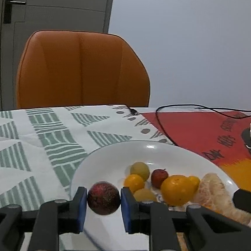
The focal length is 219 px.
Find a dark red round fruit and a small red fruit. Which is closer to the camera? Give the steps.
Dark red round fruit: at (103, 198), depth: about 13.2 cm
Small red fruit: at (159, 177), depth: about 26.5 cm
Depths: 13.2 < 26.5
Closer: dark red round fruit
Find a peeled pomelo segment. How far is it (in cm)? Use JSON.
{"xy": [214, 195], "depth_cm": 22.5}
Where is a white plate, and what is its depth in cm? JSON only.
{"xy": [107, 158], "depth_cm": 27.2}
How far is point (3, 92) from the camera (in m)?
1.483
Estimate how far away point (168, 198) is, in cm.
23.7
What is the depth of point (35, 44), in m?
0.591
